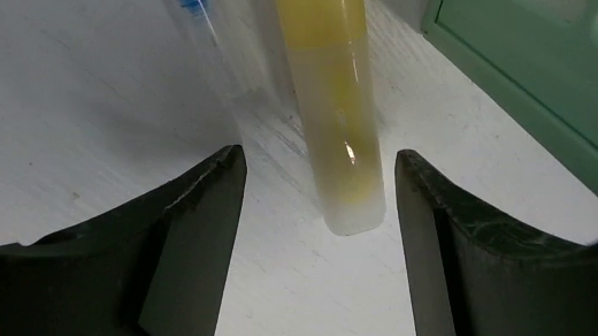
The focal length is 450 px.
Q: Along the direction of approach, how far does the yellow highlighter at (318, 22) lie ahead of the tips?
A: That'd be 1.0cm.
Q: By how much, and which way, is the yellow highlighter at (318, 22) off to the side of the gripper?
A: From here, 0.1cm to the right.
